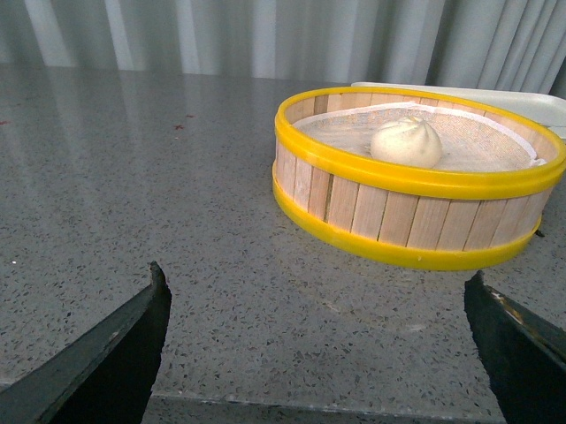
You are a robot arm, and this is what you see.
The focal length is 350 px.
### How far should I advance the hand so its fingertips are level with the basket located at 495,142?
24.5 cm

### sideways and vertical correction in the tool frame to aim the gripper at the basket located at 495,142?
right by 19.4 cm; down by 3.5 cm

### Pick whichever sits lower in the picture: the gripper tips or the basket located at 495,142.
the gripper tips

